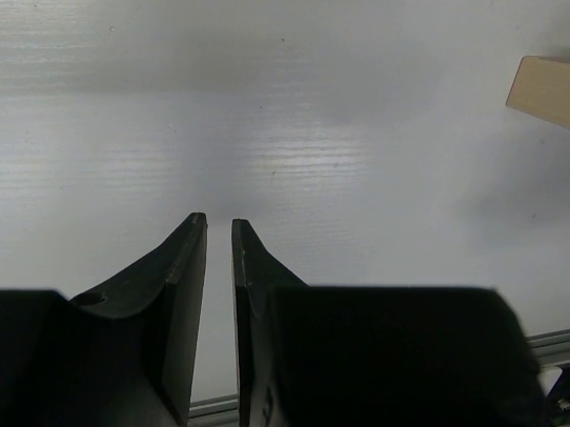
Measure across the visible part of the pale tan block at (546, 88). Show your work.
True size ≈ 3.1 cm
Edges: (537, 117), (556, 60)
Size in the image = sqrt((556 - 537)^2 + (117 - 60)^2) = 60 px
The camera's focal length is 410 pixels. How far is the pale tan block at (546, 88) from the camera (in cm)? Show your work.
Distance from the camera = focal length * true size / size in the image = 410 * 3.1 / 60 = 21.2 cm
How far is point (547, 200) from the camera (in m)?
0.295
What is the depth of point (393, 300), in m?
0.034
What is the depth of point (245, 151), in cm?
22.0
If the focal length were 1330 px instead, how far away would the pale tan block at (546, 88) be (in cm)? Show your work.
Distance from the camera = focal length * true size / size in the image = 1330 * 3.1 / 60 = 68.7 cm
